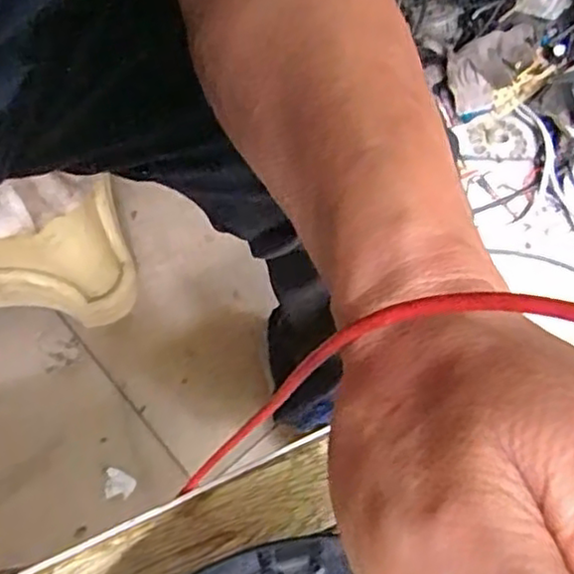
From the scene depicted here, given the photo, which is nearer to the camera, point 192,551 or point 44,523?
point 192,551

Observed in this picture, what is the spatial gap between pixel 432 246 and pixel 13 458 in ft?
2.383

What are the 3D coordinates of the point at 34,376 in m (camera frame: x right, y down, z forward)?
(-0.293, 0.103, 0.842)

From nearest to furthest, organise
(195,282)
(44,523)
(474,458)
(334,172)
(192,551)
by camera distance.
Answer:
(474,458) < (334,172) < (192,551) < (44,523) < (195,282)

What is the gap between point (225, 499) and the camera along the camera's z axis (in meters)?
0.310

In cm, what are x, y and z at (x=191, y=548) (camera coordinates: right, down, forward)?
(-4.0, 11.0, 30.4)

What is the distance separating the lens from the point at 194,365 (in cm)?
85.5

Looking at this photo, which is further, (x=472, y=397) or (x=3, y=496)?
(x=3, y=496)

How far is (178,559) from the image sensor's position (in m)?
0.303

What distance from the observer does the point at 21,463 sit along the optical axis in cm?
77.9

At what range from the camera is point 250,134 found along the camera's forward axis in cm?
26.6

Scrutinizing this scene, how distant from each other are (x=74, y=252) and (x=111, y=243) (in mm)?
58

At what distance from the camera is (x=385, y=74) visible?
23.1cm

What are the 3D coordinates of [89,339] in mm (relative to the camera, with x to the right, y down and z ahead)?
(-236, 61, 863)

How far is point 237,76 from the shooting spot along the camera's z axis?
0.890ft

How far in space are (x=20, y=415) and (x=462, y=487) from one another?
31.08 inches

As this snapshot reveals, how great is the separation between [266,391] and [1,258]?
0.328 m

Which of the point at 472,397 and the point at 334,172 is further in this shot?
the point at 334,172

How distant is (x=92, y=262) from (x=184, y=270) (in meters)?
0.137

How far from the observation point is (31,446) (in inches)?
31.16

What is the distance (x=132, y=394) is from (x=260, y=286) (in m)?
0.204

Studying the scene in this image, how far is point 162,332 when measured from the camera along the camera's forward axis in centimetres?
87.5

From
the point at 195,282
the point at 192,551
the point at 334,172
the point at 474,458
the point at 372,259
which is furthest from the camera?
the point at 195,282
